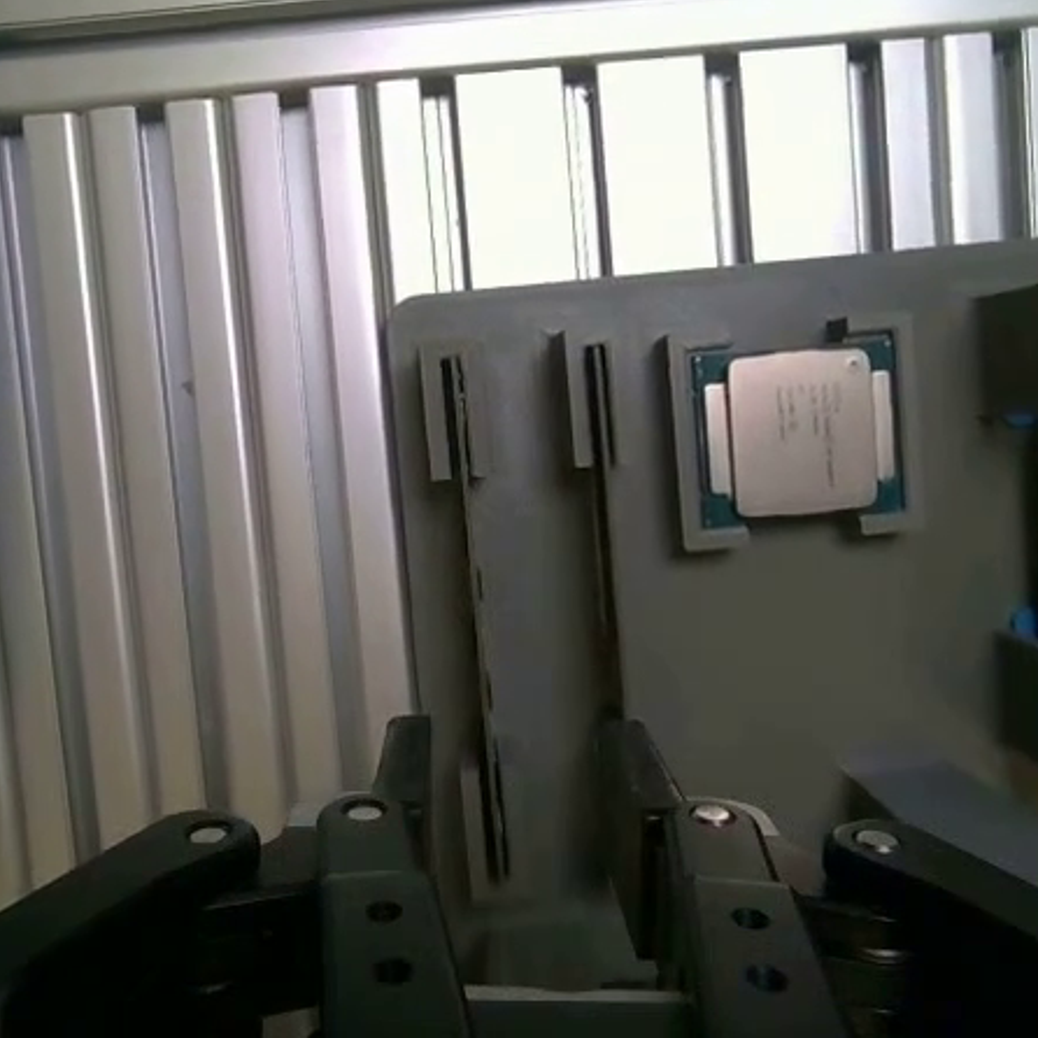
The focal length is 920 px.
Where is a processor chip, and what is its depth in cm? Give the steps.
Position in the image: (804, 431)
Edges: (800, 353), (813, 513)
Size in pixels = √((813 − 800)² + (513 − 353)²) = 161 px
Actual size ≈ 4.2 cm
Depth = focal length × actual size ÷ size in pixels = 920 × 4.2 ÷ 161 = 24.0 cm
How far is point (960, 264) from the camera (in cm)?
25.0
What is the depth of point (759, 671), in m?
0.255
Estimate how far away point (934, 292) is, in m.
0.250
